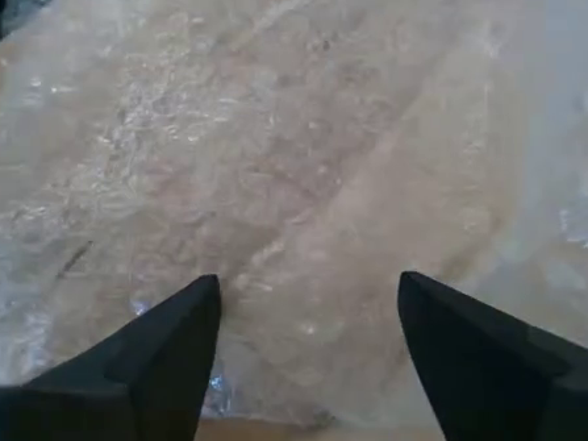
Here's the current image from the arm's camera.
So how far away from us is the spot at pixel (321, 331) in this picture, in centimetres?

11.0 centimetres

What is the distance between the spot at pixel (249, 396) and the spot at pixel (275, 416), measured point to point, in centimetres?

0.8 centimetres

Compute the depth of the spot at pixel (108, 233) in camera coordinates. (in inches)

4.1 inches

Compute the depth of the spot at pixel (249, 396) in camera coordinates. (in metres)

0.103 metres

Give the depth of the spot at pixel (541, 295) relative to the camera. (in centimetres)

12.5 centimetres

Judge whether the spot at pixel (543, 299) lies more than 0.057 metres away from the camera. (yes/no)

yes

